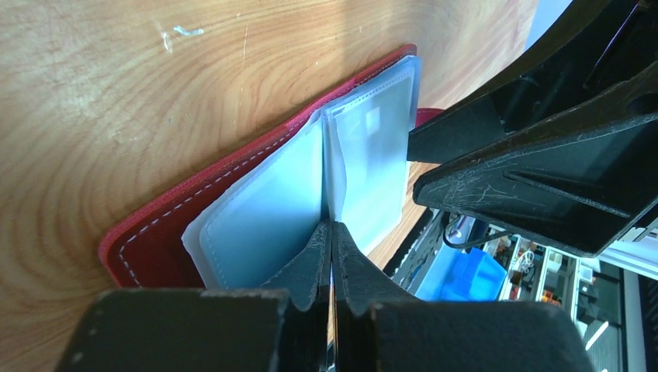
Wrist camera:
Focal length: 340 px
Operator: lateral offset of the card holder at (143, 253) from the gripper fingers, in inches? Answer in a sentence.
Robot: Measured sideways from the fingers, the position of the card holder at (143, 253) is 1.7 in to the left.
